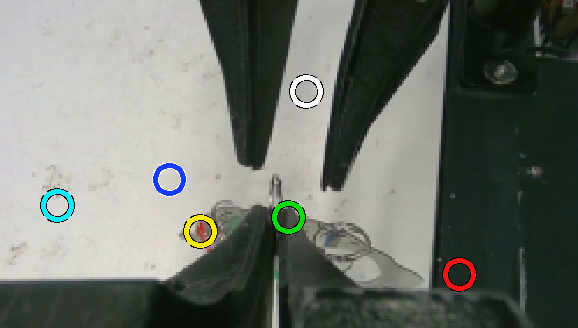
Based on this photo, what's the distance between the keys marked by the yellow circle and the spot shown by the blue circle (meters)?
0.064
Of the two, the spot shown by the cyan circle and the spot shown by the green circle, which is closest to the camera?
spot shown by the green circle
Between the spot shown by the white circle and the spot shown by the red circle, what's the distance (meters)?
0.217
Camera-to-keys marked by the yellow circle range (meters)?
0.327
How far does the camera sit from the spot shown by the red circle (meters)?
0.302
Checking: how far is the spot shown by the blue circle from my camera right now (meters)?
0.358
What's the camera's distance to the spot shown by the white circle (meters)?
0.394
